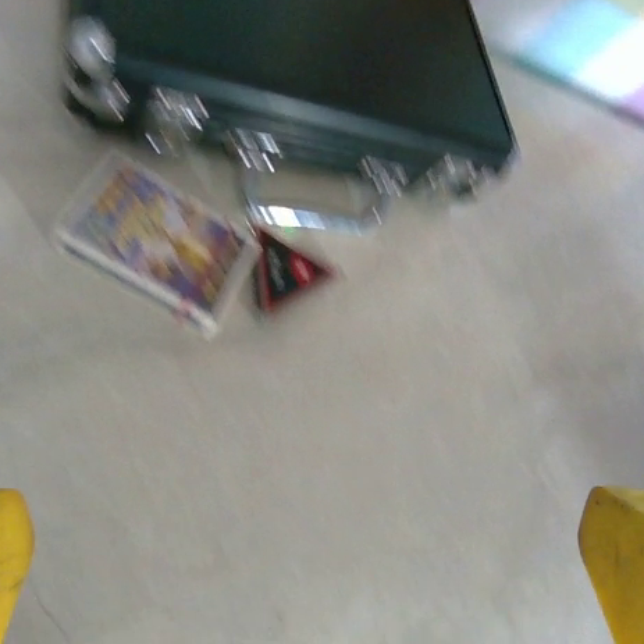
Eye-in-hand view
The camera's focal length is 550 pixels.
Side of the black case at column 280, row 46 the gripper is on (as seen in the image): right
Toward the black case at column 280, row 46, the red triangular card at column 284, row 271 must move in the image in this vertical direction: up.
